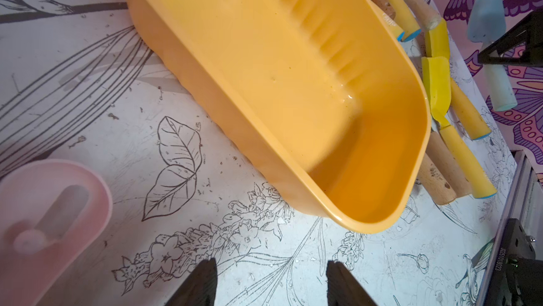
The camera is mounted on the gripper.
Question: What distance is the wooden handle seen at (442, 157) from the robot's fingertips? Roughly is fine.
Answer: About 269 millimetres

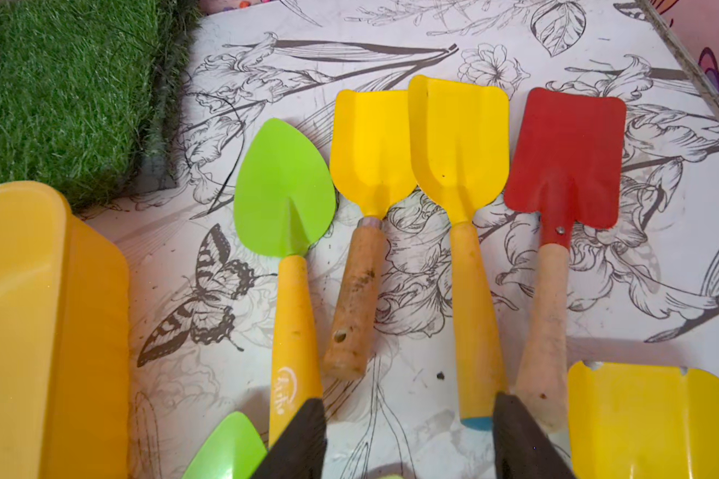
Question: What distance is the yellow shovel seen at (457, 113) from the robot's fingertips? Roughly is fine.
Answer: About 202 millimetres

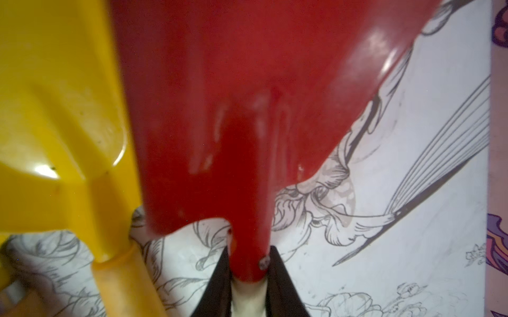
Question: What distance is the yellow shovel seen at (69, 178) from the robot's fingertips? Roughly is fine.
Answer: About 86 millimetres

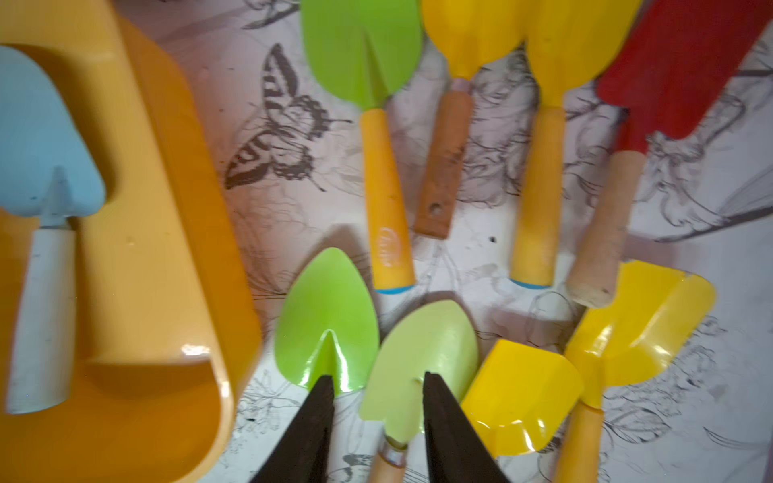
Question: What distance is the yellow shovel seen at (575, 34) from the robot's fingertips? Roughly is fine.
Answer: About 209 millimetres

